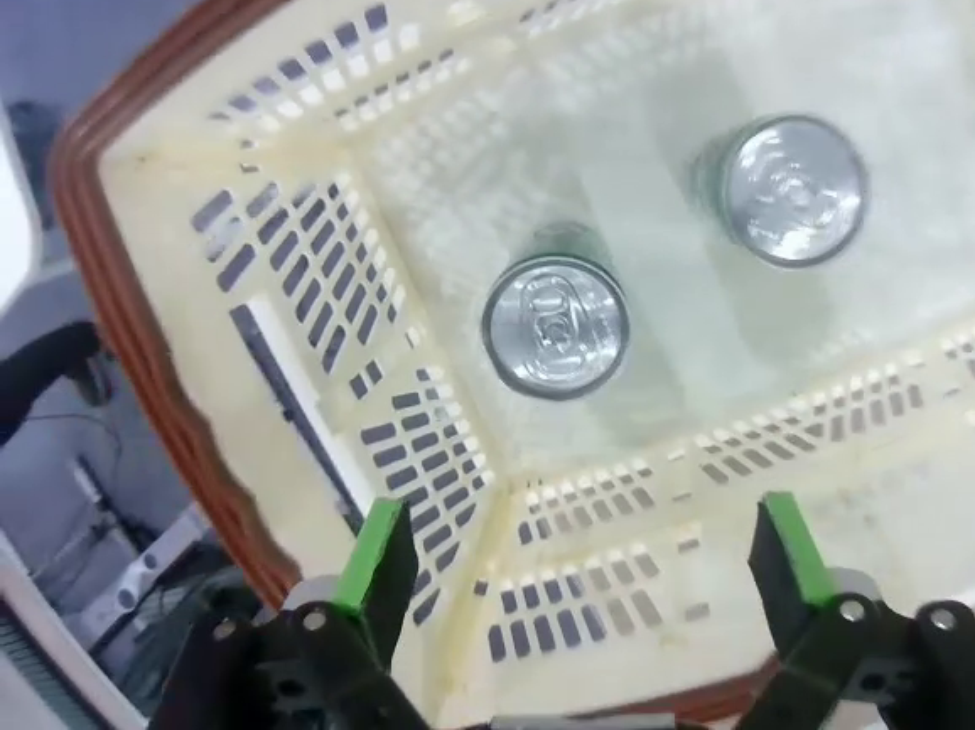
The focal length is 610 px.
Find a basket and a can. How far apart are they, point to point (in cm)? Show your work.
Basket: pixel (301, 191), depth ≈ 26.4 cm
Can: pixel (557, 316), depth ≈ 20.3 cm
Offset across the image ≈ 13.1 cm
Depth offset = 26.4 - 20.3 = 6.1 cm
Total distance = √(offset across the image² + depth offset²) = √(13.1² + 6.1²) = 14.5 cm
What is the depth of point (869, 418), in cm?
26.8
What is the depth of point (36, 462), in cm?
161.6
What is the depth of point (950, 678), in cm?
6.6
